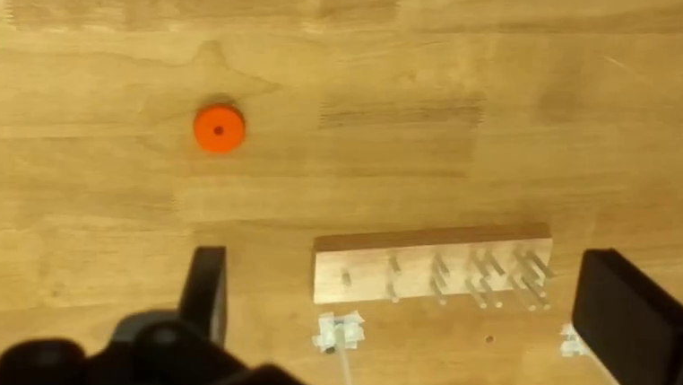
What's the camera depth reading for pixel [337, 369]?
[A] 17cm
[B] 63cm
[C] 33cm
B
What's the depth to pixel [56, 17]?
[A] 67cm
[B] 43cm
B
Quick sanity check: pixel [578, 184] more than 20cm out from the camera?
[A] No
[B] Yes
B
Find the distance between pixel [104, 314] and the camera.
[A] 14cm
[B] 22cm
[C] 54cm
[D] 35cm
C
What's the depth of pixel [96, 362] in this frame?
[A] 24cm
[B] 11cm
B
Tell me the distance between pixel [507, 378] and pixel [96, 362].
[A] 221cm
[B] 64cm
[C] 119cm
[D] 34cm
B
